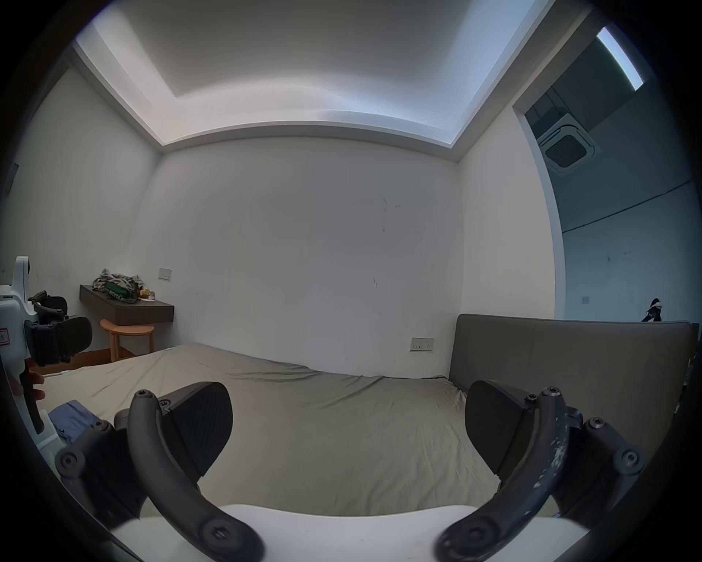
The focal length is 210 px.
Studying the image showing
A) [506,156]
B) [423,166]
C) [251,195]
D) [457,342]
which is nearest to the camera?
[506,156]

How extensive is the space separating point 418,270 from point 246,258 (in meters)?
1.25

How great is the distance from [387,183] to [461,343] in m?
1.31

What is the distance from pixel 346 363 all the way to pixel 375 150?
5.579 ft

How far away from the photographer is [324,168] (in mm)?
1483

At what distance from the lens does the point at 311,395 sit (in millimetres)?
936

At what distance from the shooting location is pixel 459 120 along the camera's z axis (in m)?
1.36

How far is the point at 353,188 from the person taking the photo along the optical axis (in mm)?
1478

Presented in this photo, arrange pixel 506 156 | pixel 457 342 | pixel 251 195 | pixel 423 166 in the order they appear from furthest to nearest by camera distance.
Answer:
pixel 423 166 → pixel 251 195 → pixel 457 342 → pixel 506 156

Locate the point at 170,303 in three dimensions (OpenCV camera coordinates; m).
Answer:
(-1.523, 0.187, 1.310)

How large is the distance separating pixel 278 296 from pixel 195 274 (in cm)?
75.2

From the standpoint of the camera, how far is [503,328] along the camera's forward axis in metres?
0.87

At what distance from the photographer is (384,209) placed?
1.48 m

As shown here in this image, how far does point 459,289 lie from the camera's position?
1.44 meters

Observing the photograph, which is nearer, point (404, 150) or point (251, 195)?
point (251, 195)

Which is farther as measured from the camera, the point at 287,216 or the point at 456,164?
the point at 456,164

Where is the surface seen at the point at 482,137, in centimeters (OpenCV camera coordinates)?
(102.1, -112.1, 114.7)

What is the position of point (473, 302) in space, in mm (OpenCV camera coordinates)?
(848, 147, 1283)

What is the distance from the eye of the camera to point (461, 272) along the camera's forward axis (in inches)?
57.40

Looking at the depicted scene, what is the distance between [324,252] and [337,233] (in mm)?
166

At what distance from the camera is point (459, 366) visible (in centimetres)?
122.4

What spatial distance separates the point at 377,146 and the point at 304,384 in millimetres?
1864
